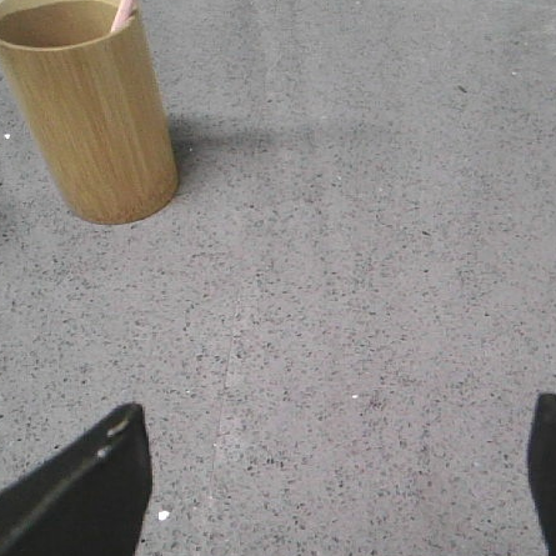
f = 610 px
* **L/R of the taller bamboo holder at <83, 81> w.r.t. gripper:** Left
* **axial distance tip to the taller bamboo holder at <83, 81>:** 9.7 in
